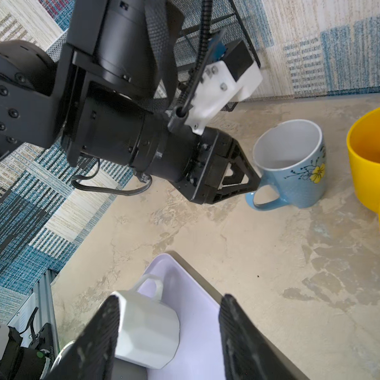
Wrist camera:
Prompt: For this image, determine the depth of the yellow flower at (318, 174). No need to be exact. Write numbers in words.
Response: two hundred eighty-three millimetres

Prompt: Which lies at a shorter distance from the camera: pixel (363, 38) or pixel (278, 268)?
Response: pixel (278, 268)

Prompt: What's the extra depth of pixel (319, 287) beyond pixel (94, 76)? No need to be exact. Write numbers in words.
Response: one hundred thirty millimetres

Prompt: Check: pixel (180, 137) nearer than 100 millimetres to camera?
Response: no

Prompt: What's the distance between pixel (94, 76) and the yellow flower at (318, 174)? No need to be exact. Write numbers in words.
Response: two hundred seventy millimetres

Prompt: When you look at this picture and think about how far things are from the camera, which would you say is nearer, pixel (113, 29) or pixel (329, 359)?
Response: pixel (113, 29)

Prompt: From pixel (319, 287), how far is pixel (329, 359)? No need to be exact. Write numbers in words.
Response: sixty-nine millimetres

